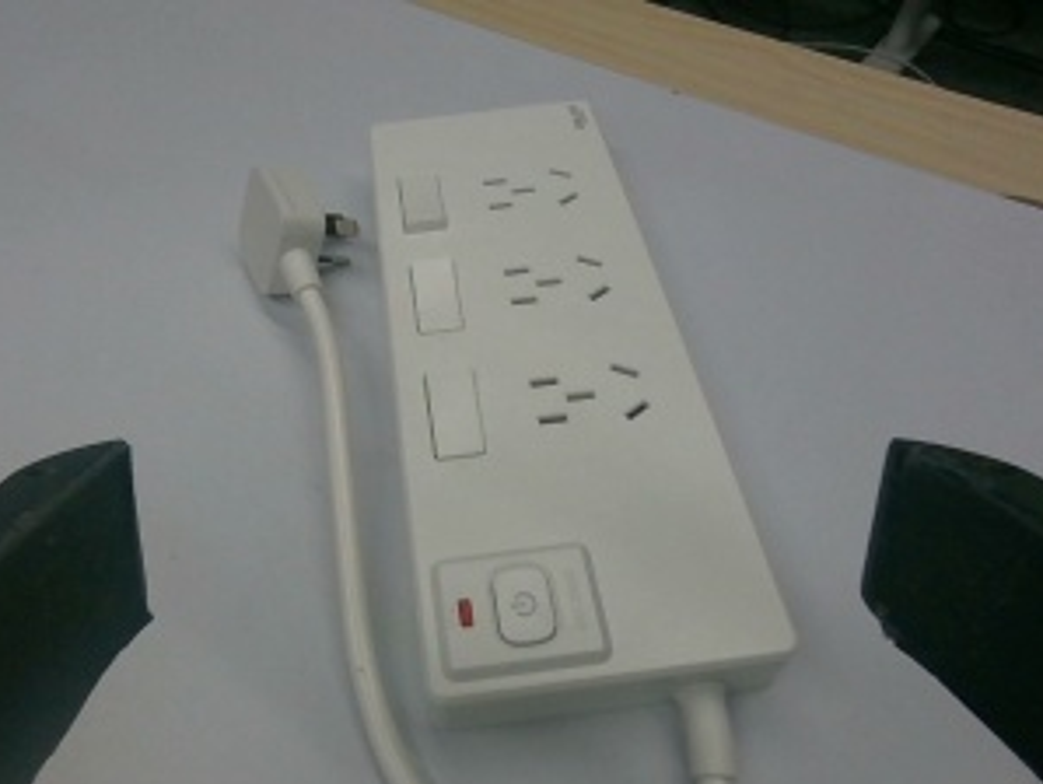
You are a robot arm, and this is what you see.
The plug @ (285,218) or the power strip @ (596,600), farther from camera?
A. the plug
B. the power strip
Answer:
A
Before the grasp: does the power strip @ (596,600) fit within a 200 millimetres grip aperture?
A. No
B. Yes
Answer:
B
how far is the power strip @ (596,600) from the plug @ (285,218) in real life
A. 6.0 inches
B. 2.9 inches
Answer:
A
